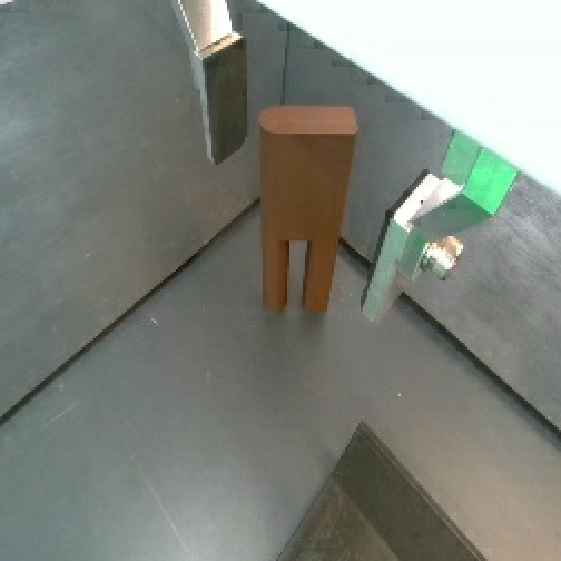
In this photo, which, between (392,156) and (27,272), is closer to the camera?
(27,272)

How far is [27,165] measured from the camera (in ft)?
0.912

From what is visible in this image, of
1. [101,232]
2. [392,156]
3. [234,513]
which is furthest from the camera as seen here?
[392,156]

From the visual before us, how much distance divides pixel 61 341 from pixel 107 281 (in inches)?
2.13

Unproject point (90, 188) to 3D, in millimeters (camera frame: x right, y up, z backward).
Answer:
(-169, 62, -304)

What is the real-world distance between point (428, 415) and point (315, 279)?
0.128 m

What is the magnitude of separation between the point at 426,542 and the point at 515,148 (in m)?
0.226

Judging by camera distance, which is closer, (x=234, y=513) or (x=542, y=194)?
(x=234, y=513)

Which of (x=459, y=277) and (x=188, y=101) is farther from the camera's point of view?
(x=188, y=101)

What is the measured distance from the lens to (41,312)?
286 mm

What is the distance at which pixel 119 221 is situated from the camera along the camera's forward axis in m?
0.317

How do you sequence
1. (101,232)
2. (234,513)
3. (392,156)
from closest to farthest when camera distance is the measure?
(234,513), (101,232), (392,156)

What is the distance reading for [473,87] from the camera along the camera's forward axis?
0.066 m

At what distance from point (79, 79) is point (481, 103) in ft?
1.087

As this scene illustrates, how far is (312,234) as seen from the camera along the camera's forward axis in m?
0.274

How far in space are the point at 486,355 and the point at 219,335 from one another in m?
0.237

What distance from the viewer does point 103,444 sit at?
0.902ft

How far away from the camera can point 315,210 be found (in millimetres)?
259

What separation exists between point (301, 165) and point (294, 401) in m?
0.148

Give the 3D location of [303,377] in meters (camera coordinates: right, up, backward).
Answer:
(0.020, -0.064, -0.307)

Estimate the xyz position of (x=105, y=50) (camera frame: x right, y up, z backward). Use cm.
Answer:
(-15.7, 15.5, -30.7)

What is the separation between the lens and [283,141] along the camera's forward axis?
0.730 ft

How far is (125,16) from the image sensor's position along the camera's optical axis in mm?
315
